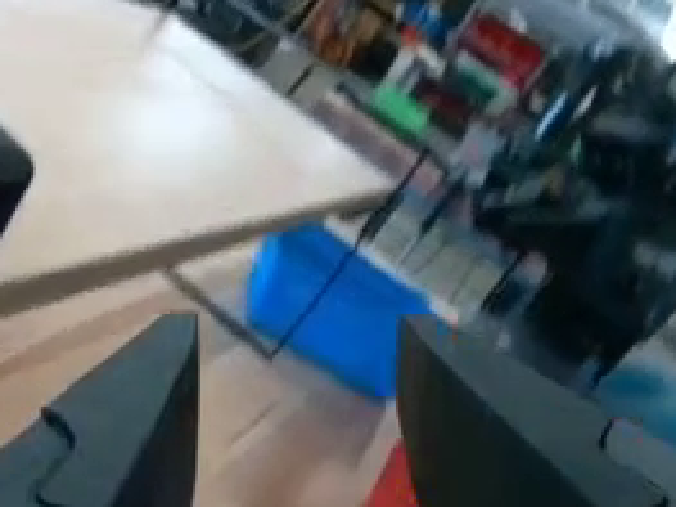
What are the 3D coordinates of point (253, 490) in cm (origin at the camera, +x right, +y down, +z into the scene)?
(-4.5, 12.2, 43.5)

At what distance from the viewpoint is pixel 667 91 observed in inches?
27.10

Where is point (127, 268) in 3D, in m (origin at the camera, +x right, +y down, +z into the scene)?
(-0.058, 0.004, 0.225)

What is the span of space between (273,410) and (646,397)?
361 millimetres

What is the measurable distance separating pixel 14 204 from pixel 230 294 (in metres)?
0.49

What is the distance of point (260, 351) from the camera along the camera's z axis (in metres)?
0.58

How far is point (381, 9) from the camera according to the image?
3308 millimetres

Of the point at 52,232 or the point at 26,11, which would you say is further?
the point at 26,11

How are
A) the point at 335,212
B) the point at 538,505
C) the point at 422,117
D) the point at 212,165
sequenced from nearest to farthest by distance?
the point at 538,505, the point at 212,165, the point at 335,212, the point at 422,117

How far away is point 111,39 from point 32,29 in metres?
0.07

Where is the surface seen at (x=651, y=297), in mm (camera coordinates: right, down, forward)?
(231, 32, 654)

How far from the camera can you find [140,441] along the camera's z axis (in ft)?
0.23

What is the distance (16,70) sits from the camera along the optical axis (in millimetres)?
274

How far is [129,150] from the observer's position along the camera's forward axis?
28.1 cm

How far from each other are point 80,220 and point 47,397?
0.20m

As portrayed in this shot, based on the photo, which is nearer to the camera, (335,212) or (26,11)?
(26,11)

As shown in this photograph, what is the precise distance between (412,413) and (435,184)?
72.88 inches

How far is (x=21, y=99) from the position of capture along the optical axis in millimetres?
255

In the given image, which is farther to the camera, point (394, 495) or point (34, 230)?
point (394, 495)

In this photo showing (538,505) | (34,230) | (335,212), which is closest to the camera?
(538,505)

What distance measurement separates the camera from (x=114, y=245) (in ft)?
0.70

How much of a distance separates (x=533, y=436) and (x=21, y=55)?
269 mm

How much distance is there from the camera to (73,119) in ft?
0.89
